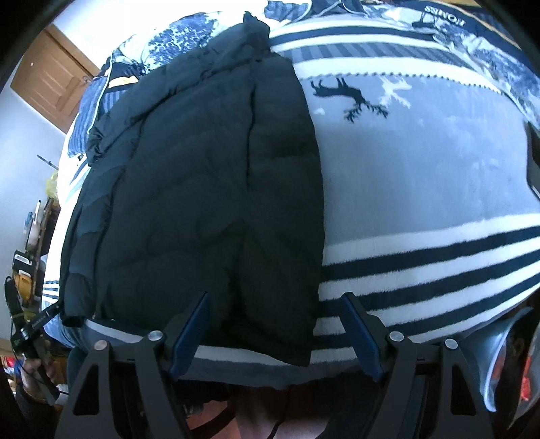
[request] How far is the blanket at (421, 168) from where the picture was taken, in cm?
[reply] 14.1 centimeters or so.
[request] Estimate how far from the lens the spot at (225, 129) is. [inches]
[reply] Around 7.4 inches.
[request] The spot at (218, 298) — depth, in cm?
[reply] Looks like 13.7 centimeters.
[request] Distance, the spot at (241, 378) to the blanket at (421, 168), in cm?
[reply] Just about 24.9 centimeters.
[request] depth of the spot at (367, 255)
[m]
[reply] I'd estimate 0.136 meters.
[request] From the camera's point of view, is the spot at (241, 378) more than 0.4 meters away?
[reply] Nope.
